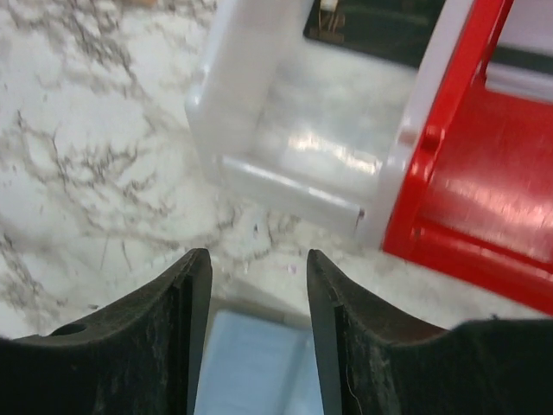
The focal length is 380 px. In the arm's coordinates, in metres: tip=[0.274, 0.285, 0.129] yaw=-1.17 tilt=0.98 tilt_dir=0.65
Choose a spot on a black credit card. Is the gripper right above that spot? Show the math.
Black credit card: at (382, 28)
Where the gripper would land: (321, 247)
Error right in the picture ≈ 0.044 m
Error up in the picture ≈ 0.141 m
Picture right, in the arm's axes = (cos(yaw), sin(yaw)) = (cos(-1.17), sin(-1.17)) = (0.390, -0.921)
Picture up, in the arm's axes = (-sin(yaw), cos(yaw)) = (0.921, 0.390)
Move = error right * picture right + error up * picture up = 0.044 * (0.390, -0.921) + 0.141 * (0.921, 0.390) = (0.147, 0.014) m
Target = tip + move = (0.274, 0.285) + (0.147, 0.014) = (0.421, 0.299) m
Length of the move = sqrt(0.147^2 + 0.014^2) = 0.148 m
Lined up (within 0.02 m)? 0.148 >= 0.02, so no
